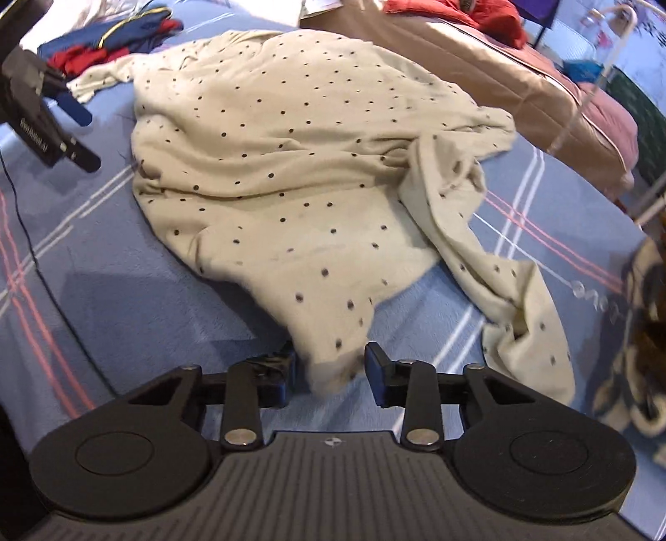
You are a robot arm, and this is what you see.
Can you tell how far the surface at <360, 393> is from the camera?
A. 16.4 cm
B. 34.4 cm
A
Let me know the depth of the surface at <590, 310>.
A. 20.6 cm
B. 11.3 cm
A
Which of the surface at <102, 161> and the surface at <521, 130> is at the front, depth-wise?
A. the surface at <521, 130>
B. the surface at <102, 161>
B
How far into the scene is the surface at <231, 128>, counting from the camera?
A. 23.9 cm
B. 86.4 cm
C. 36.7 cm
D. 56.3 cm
A
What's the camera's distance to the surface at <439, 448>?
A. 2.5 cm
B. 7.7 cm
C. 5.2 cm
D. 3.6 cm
C
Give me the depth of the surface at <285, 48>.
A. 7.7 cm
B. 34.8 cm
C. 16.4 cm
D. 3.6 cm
B
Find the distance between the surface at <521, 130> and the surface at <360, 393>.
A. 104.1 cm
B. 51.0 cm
A
